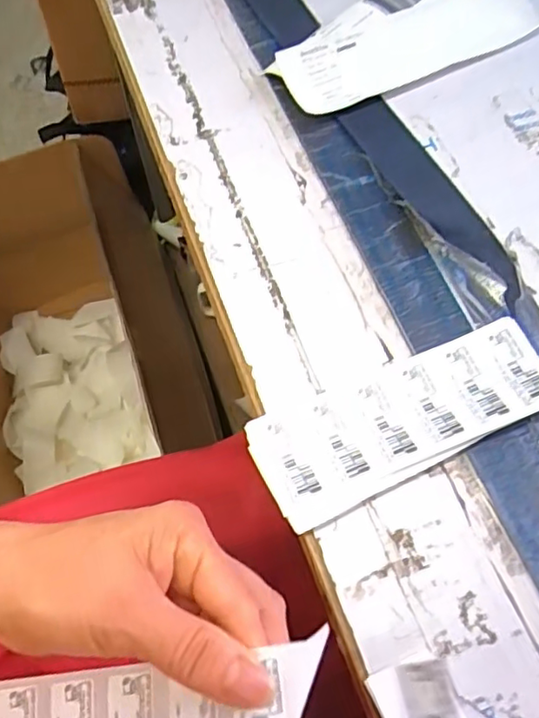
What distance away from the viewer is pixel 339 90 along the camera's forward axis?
428 millimetres

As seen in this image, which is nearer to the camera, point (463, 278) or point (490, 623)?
point (490, 623)

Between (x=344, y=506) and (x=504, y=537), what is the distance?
7.9 centimetres

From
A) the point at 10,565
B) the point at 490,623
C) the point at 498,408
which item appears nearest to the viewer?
the point at 10,565

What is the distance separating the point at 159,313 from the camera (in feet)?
3.160

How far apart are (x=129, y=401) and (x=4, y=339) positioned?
258 millimetres

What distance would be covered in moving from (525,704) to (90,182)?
887 mm

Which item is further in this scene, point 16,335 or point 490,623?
point 16,335

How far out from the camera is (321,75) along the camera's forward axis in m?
0.428

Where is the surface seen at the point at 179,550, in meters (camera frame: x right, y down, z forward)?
(-0.035, 0.075, 0.236)

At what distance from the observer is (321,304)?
358 millimetres

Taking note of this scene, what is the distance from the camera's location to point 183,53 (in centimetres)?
45.7

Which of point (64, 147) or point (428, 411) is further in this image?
point (64, 147)

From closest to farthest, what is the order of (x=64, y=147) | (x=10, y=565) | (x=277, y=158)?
1. (x=10, y=565)
2. (x=277, y=158)
3. (x=64, y=147)

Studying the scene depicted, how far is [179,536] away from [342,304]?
6.91 inches

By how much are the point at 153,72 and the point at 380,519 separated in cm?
35.4

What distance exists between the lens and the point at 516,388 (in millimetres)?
315

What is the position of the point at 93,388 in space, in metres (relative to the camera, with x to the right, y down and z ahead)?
(-0.327, 0.055, 1.115)

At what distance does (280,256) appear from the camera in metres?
0.373

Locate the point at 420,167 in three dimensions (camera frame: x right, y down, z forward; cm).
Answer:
(9.7, -12.4, 39.9)

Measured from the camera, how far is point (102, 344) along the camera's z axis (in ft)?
3.752

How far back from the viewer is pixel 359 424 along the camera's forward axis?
12.17 inches

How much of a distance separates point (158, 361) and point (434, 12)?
623 mm
